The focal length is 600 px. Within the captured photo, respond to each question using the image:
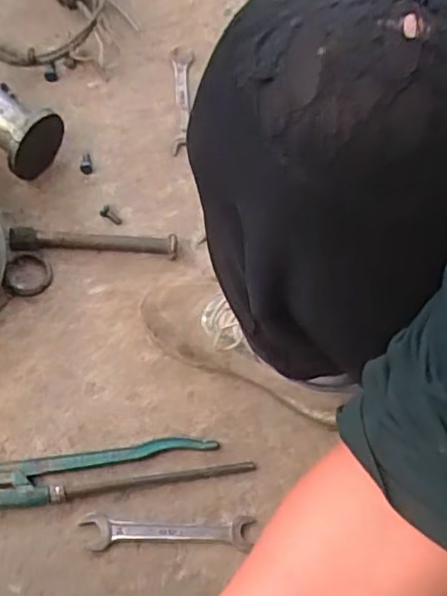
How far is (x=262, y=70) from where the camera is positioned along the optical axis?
0.914 feet

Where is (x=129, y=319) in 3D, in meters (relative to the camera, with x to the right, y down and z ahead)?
(-0.122, 0.030, 0.782)

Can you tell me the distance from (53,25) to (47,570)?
0.79 m

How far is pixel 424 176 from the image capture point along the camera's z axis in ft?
0.91

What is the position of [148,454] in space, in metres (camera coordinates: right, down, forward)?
(-0.091, 0.190, 0.710)

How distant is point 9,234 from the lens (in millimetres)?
793

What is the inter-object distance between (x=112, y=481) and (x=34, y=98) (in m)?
0.54

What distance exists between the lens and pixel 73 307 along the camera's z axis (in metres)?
0.78

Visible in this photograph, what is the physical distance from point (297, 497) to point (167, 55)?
29.87 inches

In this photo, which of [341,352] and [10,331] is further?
[10,331]

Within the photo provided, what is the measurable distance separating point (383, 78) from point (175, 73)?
72.7 cm

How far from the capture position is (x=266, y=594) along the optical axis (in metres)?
0.35

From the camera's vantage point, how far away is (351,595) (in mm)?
328

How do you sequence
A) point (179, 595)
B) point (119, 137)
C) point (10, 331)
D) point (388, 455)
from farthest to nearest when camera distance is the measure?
point (119, 137) → point (10, 331) → point (179, 595) → point (388, 455)

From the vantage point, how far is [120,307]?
2.587 ft

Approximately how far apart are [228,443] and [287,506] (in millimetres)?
361

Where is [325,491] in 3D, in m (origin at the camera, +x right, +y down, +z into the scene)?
(0.062, 0.116, 0.354)

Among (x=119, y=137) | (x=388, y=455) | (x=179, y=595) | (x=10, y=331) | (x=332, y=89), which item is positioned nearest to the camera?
(x=332, y=89)

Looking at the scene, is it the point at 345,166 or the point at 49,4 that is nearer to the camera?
the point at 345,166

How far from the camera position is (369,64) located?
263 millimetres

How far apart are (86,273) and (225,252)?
18.05 inches

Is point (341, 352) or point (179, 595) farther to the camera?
point (179, 595)

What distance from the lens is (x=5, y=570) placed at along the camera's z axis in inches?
25.09
